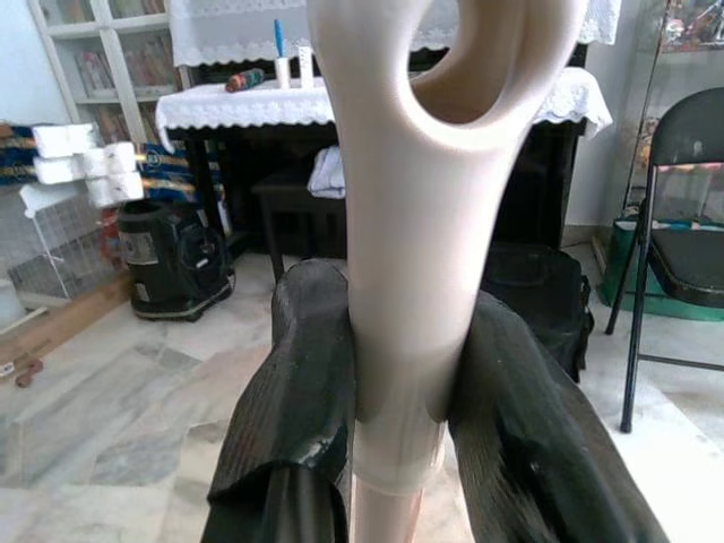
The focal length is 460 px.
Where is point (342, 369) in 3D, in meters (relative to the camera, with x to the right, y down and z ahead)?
(-0.003, 0.015, 0.070)

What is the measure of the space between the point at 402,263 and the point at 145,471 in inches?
46.01

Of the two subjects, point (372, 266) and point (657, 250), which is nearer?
point (372, 266)

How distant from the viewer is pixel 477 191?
6.1 centimetres

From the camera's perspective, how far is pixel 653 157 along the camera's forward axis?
41.28 inches

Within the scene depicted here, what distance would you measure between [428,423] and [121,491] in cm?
113.0

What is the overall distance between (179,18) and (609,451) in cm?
187.9

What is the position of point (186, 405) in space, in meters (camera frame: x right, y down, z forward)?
(-0.464, 0.360, 1.192)

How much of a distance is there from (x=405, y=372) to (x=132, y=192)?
159.0 centimetres

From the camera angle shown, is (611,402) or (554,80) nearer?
(554,80)

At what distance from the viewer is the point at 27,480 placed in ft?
3.330

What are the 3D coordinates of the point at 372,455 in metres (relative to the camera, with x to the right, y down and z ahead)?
(0.002, 0.039, 0.095)

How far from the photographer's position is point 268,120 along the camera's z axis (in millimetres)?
1400

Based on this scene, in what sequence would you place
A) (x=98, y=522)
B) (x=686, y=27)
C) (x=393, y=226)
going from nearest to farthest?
(x=393, y=226) < (x=98, y=522) < (x=686, y=27)

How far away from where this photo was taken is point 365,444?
3.65 inches

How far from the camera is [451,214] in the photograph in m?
0.061

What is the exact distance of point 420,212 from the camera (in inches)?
2.37

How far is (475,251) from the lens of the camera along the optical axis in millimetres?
67

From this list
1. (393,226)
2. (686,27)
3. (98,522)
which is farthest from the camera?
(686,27)

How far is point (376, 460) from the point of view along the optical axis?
96mm

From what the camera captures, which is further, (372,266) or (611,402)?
(611,402)

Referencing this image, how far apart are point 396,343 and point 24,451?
1.366 metres

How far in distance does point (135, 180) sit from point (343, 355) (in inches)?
62.75
